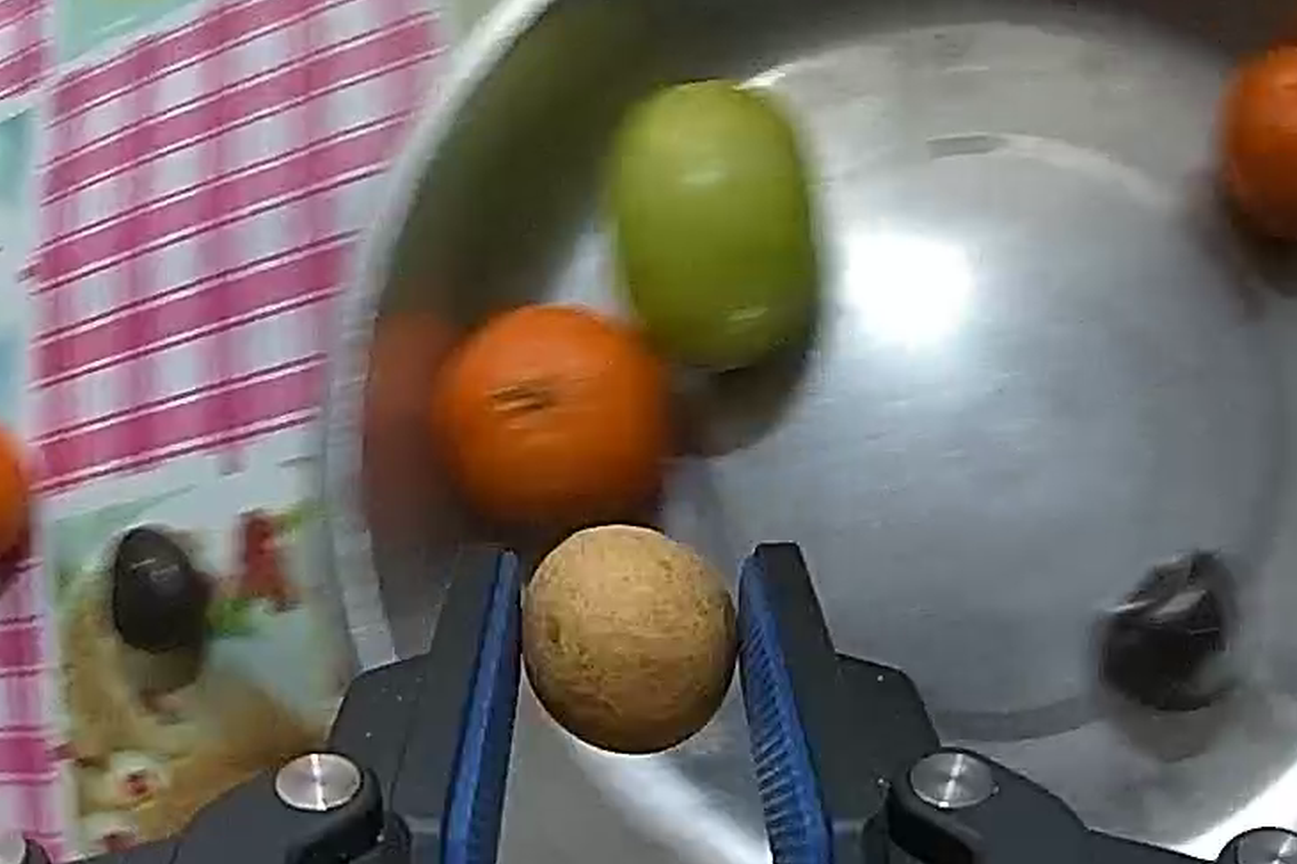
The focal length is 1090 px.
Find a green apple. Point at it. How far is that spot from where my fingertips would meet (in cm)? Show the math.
Where the fingertips would meet: at (626, 598), depth ≈ 12.9 cm
Green apple: at (706, 187), depth ≈ 18.0 cm
Forward = object depth - fingertip depth = 18.0 - 12.9 = 5.1 cm
Right of the fingertips ≈ 1.4 cm
Down from the fingertips ≈ -5.5 cm
Distance = √(forward² + right² + down²) = √(5.1² + 1.4² + (-5.5)²) = 7.6 cm
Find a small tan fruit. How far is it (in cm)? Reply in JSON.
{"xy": [626, 612], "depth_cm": 11.4}
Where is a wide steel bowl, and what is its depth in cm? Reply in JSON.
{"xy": [1061, 379], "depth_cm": 18.9}
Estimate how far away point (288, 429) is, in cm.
22.6
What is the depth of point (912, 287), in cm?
20.3
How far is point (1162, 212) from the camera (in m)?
0.194
